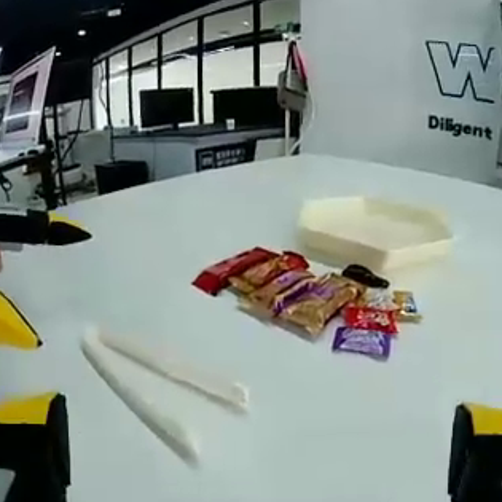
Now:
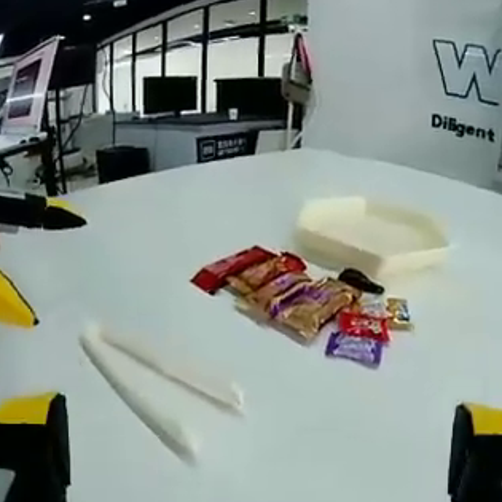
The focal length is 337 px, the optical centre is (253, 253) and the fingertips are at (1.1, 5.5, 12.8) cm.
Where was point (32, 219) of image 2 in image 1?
[36, 235]
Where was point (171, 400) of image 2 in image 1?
[173, 400]
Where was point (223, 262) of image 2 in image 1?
[224, 263]
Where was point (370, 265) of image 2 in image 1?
[374, 260]
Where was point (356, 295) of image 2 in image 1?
[360, 290]
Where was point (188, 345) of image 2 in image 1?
[190, 345]
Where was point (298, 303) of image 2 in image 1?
[302, 300]
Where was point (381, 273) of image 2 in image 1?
[386, 267]
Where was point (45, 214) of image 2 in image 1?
[49, 230]
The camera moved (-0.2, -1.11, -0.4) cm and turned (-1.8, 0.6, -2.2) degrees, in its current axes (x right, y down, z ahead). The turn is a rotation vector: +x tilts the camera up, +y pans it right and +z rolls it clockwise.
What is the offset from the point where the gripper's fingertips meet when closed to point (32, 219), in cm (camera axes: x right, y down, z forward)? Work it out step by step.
Same point in image 1: (36, 235)
Lens distortion: too large to triangulate
Depth ~ 25.5 cm
Right of the camera ~ -19.9 cm
Down from the camera ~ -3.1 cm
From the fingertips = (right, down, depth) - fingertips = (-19.9, -3.1, 25.5) - (1.1, 5.5, 12.8) = (-21.0, -8.6, 12.7) cm
Between the fingers? no
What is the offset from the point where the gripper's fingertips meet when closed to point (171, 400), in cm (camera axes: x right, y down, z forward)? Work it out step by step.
Same point in image 1: (173, 400)
Lens distortion: too large to triangulate
Depth ~ 19.8 cm
Right of the camera ~ -5.3 cm
Down from the camera ~ 9.5 cm
From the fingertips = (right, down, depth) - fingertips = (-5.3, 9.5, 19.8) - (1.1, 5.5, 12.8) = (-6.4, 4.0, 7.0) cm
Between the fingers? no
